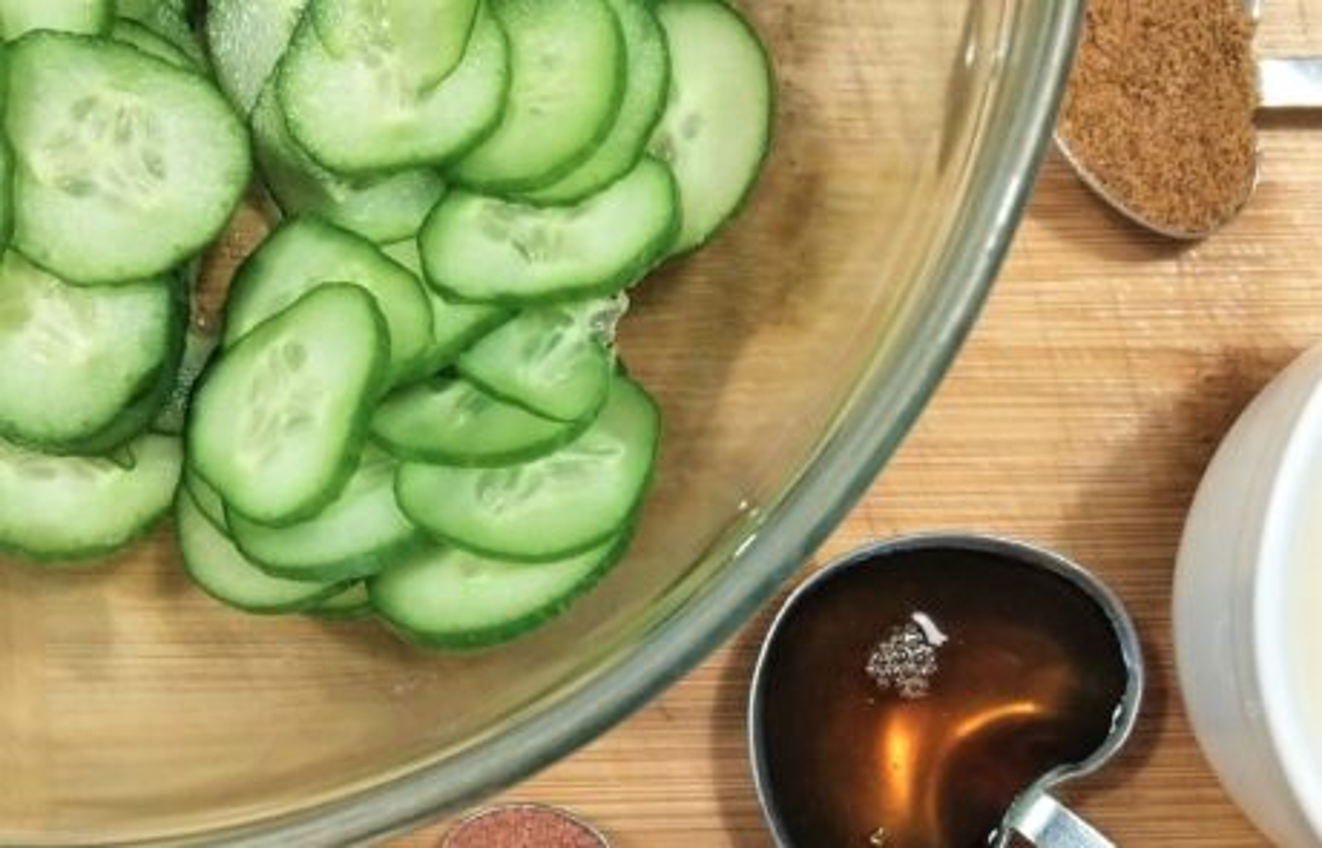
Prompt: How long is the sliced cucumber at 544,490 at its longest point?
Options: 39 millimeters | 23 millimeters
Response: 39 millimeters

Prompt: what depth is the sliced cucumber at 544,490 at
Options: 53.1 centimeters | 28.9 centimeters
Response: 53.1 centimeters

